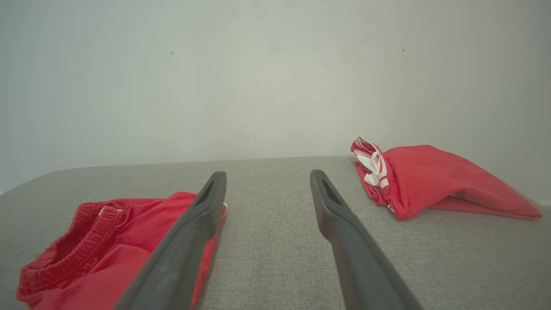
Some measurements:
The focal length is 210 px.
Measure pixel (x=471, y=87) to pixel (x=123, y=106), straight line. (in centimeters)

96.0

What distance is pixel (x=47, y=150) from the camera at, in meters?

0.699

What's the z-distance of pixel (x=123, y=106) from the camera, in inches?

24.2

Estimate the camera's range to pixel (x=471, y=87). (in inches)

20.6

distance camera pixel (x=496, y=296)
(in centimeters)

17.4

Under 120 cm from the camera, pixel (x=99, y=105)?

Yes

